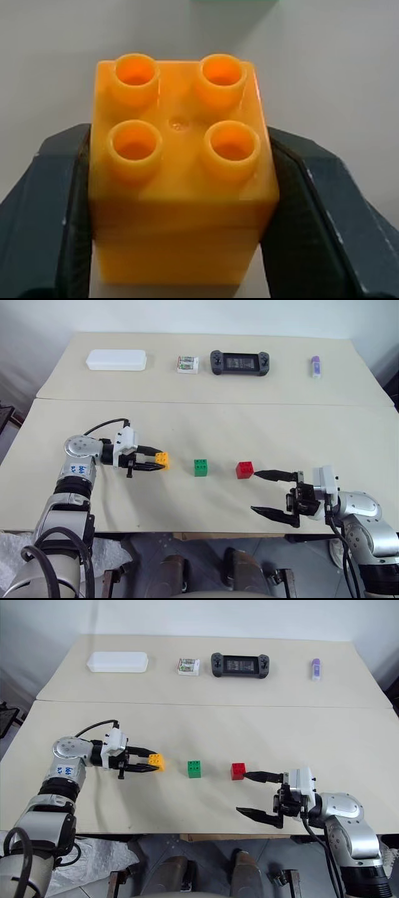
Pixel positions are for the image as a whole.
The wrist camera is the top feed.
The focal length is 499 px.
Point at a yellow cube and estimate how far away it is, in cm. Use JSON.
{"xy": [179, 186], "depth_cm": 7.9}
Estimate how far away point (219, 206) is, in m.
0.078
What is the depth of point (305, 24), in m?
0.165
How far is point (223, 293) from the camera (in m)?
0.099
